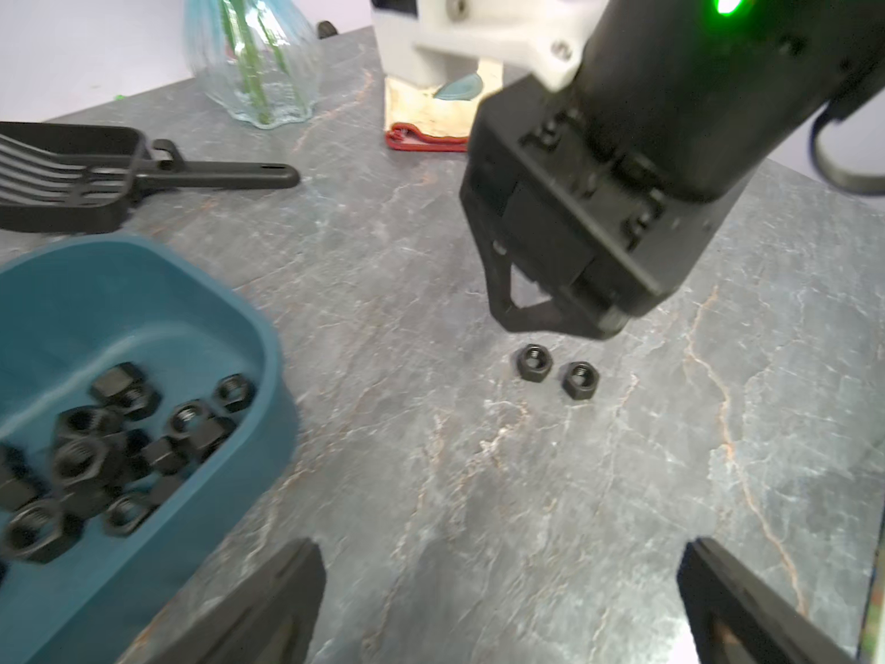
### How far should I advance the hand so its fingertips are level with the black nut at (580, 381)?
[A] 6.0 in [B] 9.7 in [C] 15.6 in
[A] 6.0 in

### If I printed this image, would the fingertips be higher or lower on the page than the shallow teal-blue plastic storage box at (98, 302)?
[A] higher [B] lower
[B] lower

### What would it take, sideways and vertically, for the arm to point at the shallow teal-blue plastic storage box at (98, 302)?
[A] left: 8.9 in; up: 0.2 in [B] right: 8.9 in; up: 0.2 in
[A] left: 8.9 in; up: 0.2 in

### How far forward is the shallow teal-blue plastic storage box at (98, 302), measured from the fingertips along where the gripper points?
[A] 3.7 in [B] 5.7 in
[B] 5.7 in

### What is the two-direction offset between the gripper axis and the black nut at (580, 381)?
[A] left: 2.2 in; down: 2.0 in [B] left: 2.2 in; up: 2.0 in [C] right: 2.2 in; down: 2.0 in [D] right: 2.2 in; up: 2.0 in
[C] right: 2.2 in; down: 2.0 in

